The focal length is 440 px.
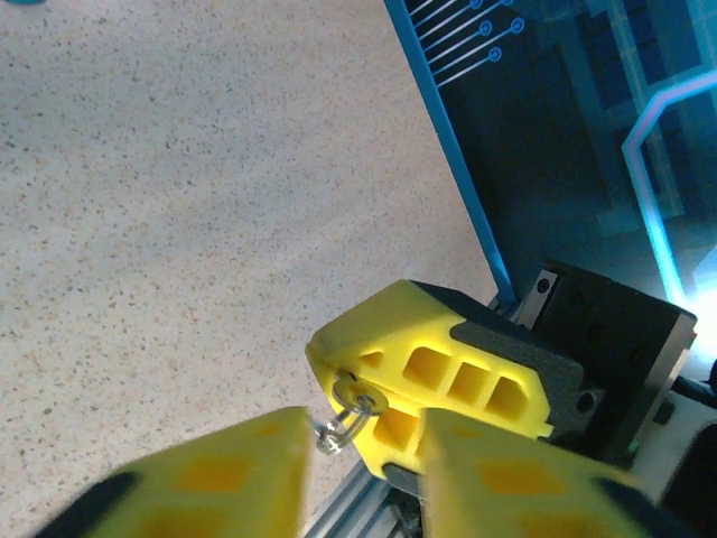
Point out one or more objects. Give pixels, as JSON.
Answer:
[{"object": "ring", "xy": [340, 424]}]

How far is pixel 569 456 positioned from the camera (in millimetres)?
69

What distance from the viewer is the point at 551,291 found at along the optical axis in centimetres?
16.4

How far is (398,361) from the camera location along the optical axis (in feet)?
0.371

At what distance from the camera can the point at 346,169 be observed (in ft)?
1.551

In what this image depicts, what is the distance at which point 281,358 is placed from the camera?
1.225 feet

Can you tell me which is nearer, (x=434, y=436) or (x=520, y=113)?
(x=434, y=436)

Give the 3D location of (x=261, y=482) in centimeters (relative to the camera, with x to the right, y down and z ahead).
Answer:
(-1.4, 3.1, 6.2)

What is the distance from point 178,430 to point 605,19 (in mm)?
620

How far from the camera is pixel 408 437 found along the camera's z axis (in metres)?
0.118

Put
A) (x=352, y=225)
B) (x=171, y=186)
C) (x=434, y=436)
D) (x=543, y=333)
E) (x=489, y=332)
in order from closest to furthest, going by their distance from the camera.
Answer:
(x=434, y=436)
(x=489, y=332)
(x=543, y=333)
(x=171, y=186)
(x=352, y=225)

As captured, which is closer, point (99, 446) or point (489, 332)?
point (489, 332)

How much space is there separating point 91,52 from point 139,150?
7.4 centimetres

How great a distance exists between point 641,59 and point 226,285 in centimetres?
53.0

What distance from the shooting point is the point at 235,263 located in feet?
1.175

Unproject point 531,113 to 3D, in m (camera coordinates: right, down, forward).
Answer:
(0.240, -0.214, 0.600)

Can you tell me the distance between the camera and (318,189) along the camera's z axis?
1.440ft

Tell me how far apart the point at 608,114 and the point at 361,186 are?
33.4 centimetres
